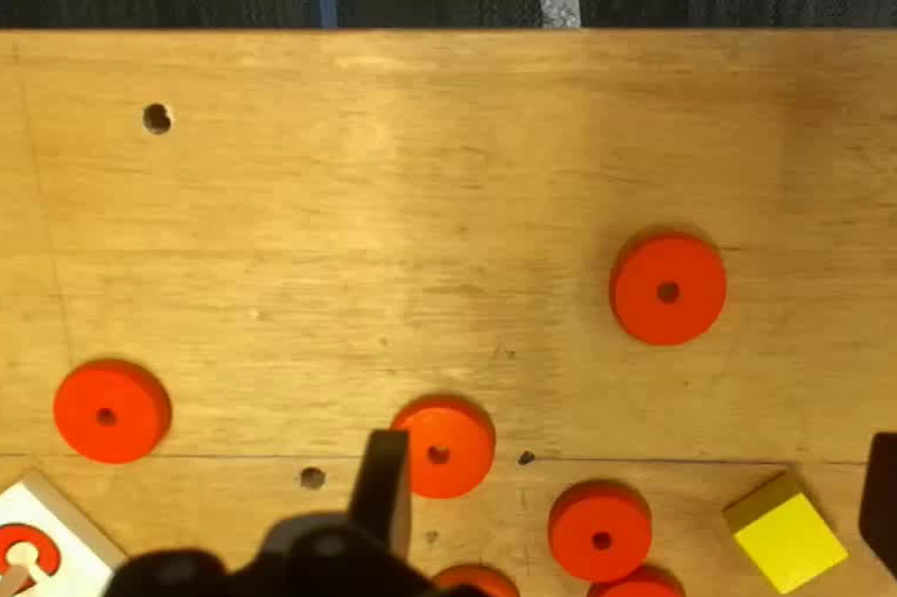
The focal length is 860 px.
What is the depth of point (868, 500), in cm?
16.0
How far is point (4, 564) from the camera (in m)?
0.308
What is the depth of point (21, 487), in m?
0.300
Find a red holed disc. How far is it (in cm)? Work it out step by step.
Location: (112, 408)
Edges: (54, 411), (169, 411)
Size in pixels = 169 - 54 = 115 px
Real size ≈ 3.8 cm
Distance from the camera = focal length · real size / size in pixels = 860 · 3.8 / 115 = 28.4 cm
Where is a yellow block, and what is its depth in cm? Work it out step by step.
Location: (776, 525)
Edges: (756, 490), (812, 577)
Size in pixels = √((812 - 756)² + (577 - 490)²) = 103 px
Real size ≈ 3.6 cm
Distance from the camera = focal length · real size / size in pixels = 860 · 3.6 / 103 = 30.1 cm
